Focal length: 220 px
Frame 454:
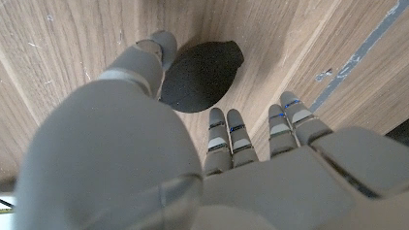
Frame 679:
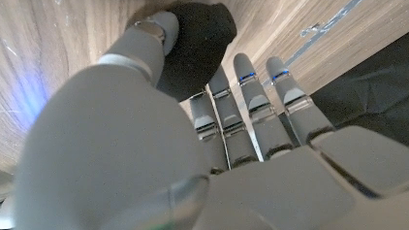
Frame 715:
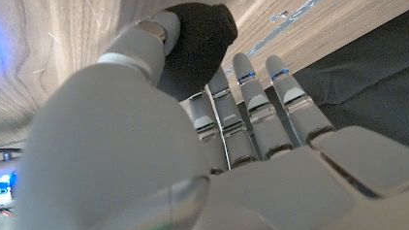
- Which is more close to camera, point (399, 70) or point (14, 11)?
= point (14, 11)
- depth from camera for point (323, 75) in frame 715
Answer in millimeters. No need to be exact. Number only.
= 530
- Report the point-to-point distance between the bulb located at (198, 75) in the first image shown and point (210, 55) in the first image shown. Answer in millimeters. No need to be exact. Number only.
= 19
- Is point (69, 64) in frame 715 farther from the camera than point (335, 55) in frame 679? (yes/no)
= No.
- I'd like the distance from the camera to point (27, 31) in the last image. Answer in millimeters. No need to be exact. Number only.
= 174
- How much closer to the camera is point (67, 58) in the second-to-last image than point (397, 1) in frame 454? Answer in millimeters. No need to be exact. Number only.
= 37
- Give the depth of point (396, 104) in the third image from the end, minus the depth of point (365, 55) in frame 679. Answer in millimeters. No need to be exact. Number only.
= -55
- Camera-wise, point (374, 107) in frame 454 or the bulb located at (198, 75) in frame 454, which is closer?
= bulb located at (198, 75) in frame 454
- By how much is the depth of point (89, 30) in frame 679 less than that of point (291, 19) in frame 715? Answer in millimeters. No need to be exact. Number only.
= 126
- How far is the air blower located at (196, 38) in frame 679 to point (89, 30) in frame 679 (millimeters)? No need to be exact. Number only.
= 76
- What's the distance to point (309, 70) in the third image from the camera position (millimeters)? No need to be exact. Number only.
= 559
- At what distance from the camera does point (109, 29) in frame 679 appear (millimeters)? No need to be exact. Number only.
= 151
